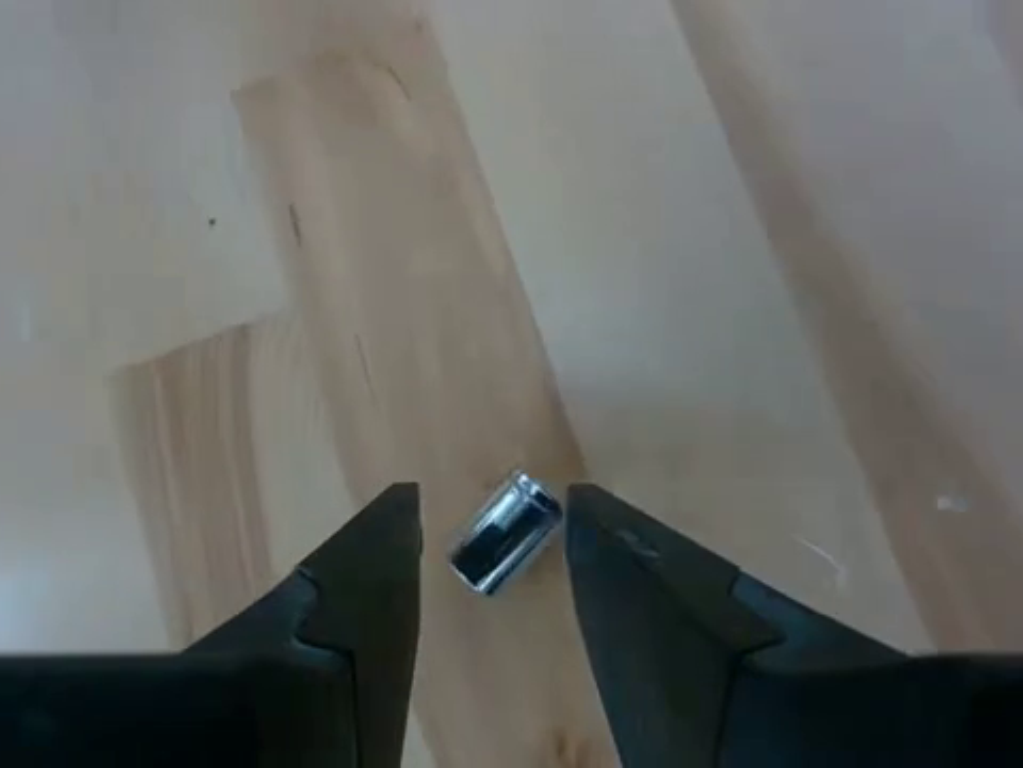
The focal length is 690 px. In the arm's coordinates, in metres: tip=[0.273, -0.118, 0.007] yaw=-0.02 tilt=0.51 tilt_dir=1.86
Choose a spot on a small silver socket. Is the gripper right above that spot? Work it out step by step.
Small silver socket: pixel (506, 536)
Going straight down, the gripper lands at: (500, 509)
Offset right in the image ≈ 0.001 m
Offset up in the image ≈ -0.004 m
Image right, in the arm's axes = (cos(yaw), sin(yaw)) = (cos(-0.02), sin(-0.02)) = (1.000, -0.020)
Image up, in the arm's axes = (-sin(yaw), cos(yaw)) = (0.020, 1.000)
Move = offset right × image right + offset up × image up = 0.001 × (1.000, -0.020) + (-0.004) × (0.020, 1.000) = (0.001, -0.004) m
Target = tip + move = (0.273, -0.118) + (0.001, -0.004) = (0.274, -0.122) m
Distance to move = √(0.001² + (-0.004)²) = 0.004 m
Lined up (within 0.02 m)? 0.004 < 0.02, so yes
